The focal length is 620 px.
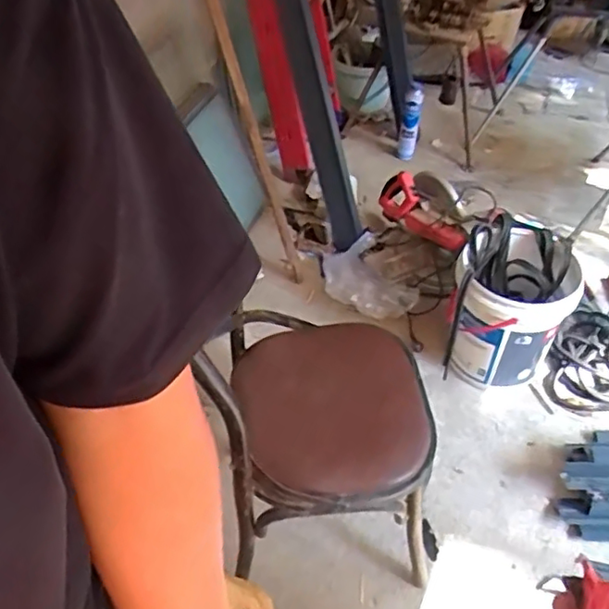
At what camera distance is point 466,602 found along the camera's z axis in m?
1.392

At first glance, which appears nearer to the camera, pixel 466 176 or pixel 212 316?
pixel 212 316

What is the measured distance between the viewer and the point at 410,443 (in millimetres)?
1115

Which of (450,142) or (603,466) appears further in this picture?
(450,142)

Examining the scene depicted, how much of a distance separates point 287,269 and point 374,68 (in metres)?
1.088

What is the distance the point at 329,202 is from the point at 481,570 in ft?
4.085

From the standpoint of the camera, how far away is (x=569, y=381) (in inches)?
69.84

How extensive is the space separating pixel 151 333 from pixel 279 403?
2.886 ft

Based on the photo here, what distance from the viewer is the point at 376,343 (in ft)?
4.206

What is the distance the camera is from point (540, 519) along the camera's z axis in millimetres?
1491

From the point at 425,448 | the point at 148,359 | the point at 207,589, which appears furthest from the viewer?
the point at 425,448

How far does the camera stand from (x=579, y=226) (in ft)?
7.496

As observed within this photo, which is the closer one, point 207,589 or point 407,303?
point 207,589

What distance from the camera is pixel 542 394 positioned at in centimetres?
173.7

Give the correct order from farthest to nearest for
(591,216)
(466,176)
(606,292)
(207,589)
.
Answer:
(466,176) → (591,216) → (606,292) → (207,589)

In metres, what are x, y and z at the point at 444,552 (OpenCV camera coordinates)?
(0.338, 0.596, 1.485)

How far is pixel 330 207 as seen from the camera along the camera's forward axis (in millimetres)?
2132

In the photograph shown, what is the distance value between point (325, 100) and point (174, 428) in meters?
1.752

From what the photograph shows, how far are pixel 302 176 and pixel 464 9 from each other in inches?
36.76

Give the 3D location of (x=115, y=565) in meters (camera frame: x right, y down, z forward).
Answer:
(-0.123, 0.170, 0.401)

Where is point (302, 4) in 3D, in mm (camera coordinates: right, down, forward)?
(-7, -868, 1783)

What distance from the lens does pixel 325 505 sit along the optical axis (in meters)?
1.073

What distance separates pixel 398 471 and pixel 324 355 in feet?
0.957
